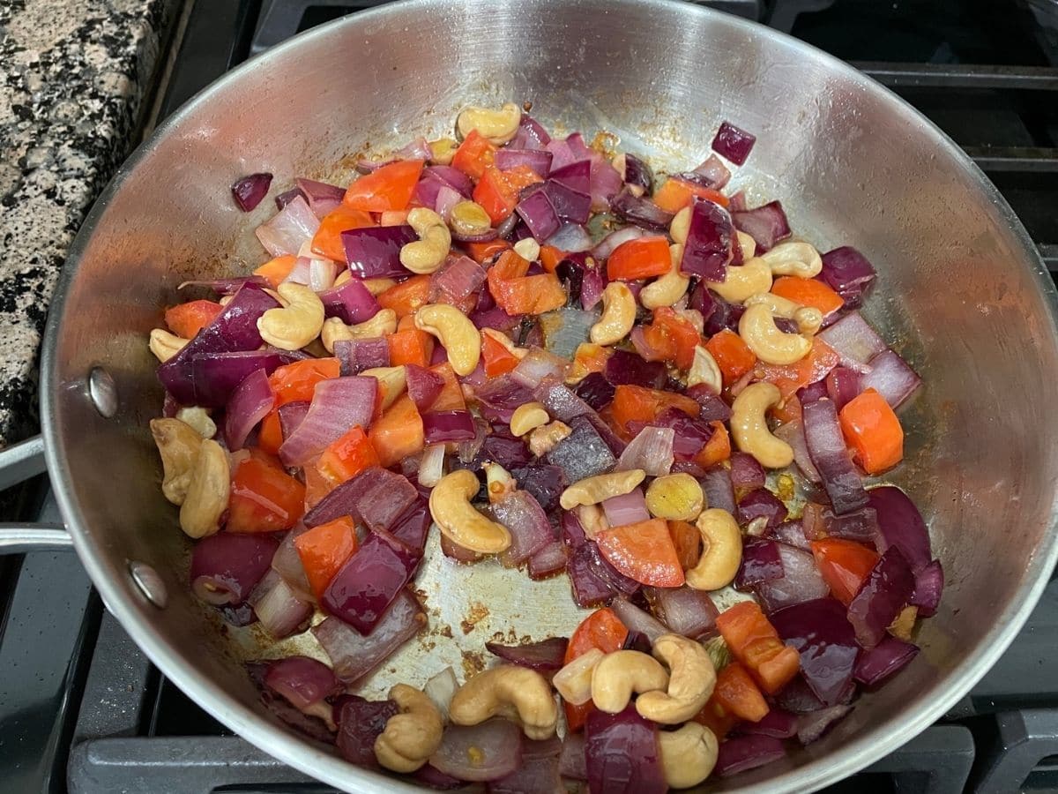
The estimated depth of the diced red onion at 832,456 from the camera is 36.7 centimetres.
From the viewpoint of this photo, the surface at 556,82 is 43.5 centimetres away.
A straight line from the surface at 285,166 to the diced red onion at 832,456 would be 20.2 centimetres long.
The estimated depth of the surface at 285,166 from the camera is 41.3 centimetres.
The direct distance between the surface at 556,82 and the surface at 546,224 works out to 6.3 centimetres.
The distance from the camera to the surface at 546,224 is 40.5 centimetres.
